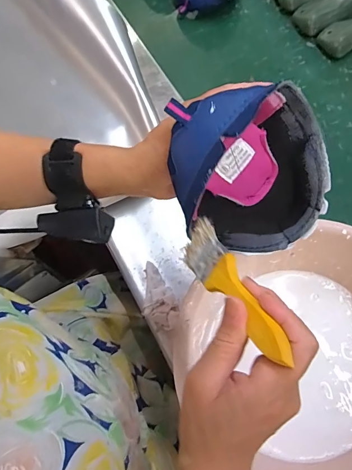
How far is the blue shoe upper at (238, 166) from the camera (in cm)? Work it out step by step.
Edges: (254, 84), (254, 254)
True size: about 15.2 cm
Size in pixels = 254 - 84 = 170 px
Focal length: about 360 px
Depth = focal length * true size / size in pixels = 360 * 15.2 / 170 = 32.2 cm
